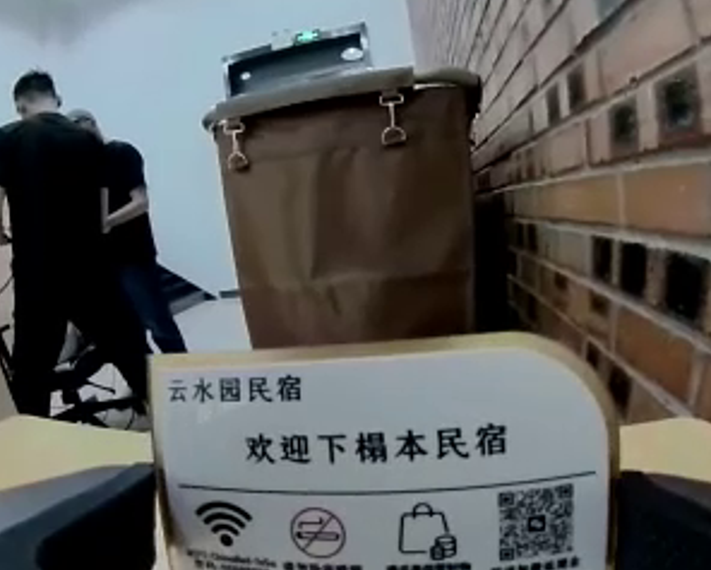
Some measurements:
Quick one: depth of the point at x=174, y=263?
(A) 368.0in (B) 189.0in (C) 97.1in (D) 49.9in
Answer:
(B)
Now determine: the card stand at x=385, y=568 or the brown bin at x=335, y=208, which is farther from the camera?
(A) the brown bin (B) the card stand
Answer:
(A)
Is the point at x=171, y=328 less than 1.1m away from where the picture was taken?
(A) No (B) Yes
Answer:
(A)
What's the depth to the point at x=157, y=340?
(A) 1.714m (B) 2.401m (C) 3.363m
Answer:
(A)
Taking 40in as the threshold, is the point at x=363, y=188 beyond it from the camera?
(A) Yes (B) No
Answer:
(B)
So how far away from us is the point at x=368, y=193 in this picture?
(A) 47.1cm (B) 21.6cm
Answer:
(A)
